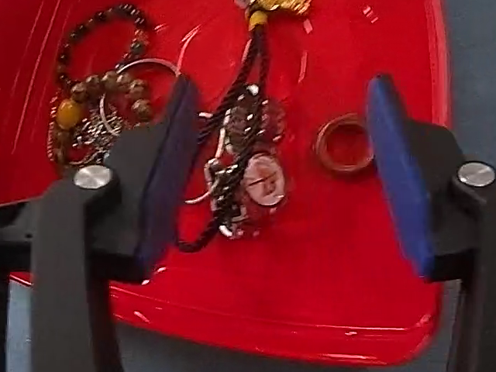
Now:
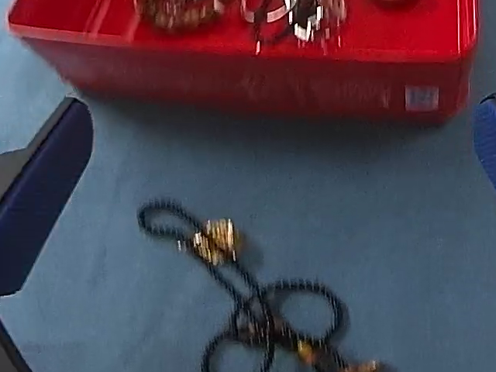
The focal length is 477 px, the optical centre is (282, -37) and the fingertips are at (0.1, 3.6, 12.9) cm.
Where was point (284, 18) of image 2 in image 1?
[207, 209]
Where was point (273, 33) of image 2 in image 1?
[194, 231]
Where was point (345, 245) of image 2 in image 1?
out of view
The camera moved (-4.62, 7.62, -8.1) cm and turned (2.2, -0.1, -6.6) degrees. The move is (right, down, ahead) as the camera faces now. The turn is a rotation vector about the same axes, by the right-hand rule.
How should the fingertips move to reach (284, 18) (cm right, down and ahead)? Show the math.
Same point in image 1: (207, 209)
Lens distortion: too large to triangulate
Depth by eye ≈ 26.7 cm
Right of the camera = (x - centre x) · depth / focal length = (284 - 282) · 26.7 / 477 = 0.1 cm
Down from the camera = (y - centre y) · depth / focal length = (18 - (-37)) · 26.7 / 477 = 3.1 cm
From the fingertips = (right, down, depth) - fingertips = (0.1, 3.1, 26.7) - (0.1, 3.6, 12.9) = (0.0, -0.5, 13.8) cm
Would the fingertips close on that exact spot? no
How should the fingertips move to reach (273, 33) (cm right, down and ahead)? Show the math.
Same point in image 1: (194, 231)
Lens distortion: too large to triangulate
Depth by eye ≈ 26.7 cm
Right of the camera = (x - centre x) · depth / focal length = (273 - 282) · 26.7 / 477 = -0.5 cm
Down from the camera = (y - centre y) · depth / focal length = (33 - (-37)) · 26.7 / 477 = 3.9 cm
From the fingertips = (right, down, depth) - fingertips = (-0.5, 3.9, 26.7) - (0.1, 3.6, 12.9) = (-0.6, 0.3, 13.8) cm
Would the fingertips close on that exact spot? no
